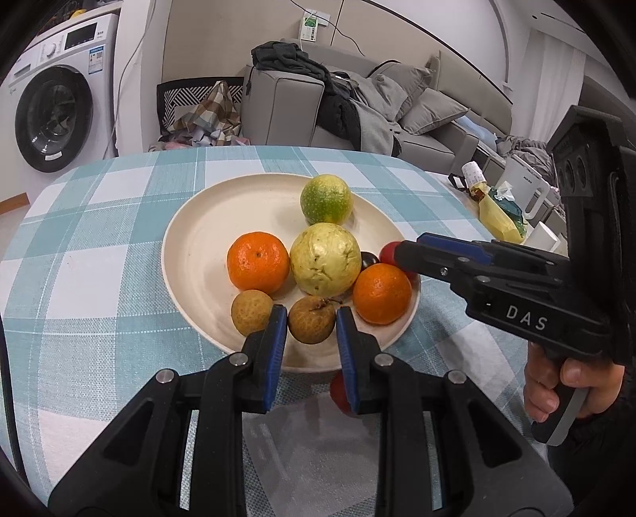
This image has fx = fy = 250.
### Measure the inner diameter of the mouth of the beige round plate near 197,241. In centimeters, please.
18.5

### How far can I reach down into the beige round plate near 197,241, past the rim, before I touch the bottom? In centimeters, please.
2.3

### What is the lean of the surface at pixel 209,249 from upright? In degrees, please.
83

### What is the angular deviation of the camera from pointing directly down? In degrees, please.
46

